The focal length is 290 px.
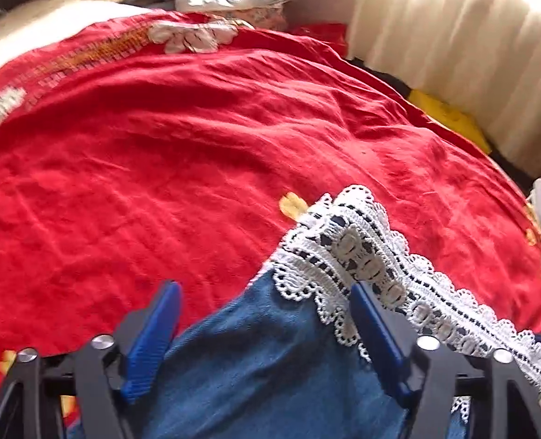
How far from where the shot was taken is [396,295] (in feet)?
0.418

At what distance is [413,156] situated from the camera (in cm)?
20.7

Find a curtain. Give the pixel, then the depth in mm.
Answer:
(478, 28), 748 mm

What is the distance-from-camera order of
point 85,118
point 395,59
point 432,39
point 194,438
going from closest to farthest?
point 194,438, point 85,118, point 432,39, point 395,59

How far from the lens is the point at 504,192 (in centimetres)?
21.8

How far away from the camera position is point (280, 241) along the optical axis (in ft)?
0.476

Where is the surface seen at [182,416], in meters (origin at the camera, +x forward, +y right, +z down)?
(0.083, -0.032, 0.072)

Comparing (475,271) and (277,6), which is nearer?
(475,271)

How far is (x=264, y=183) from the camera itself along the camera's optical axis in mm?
165

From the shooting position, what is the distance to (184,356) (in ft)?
0.306

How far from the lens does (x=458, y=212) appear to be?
0.628 feet

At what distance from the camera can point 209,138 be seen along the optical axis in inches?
7.13

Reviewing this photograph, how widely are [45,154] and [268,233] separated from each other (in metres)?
0.176

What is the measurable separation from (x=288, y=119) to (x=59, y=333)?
202 millimetres

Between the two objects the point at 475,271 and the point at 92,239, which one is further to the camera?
the point at 475,271

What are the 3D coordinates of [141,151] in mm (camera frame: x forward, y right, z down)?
(177, -87, -46)

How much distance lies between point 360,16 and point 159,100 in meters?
1.280

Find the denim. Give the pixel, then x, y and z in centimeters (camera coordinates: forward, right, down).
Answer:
(259, 395), at (9.5, -0.4, 6.8)

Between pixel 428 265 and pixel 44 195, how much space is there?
239mm

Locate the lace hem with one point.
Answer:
(362, 251)
